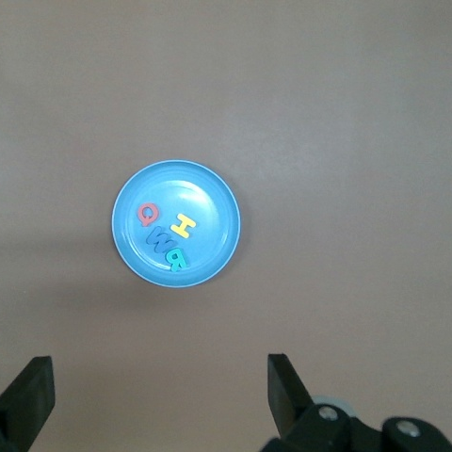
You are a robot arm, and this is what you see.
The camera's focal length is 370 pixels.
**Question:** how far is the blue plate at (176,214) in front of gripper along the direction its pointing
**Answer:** 42.2 cm

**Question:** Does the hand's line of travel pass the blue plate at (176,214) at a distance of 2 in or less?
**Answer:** yes

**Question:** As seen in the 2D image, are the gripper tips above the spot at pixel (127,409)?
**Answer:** yes

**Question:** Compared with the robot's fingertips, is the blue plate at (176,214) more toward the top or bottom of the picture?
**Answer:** top

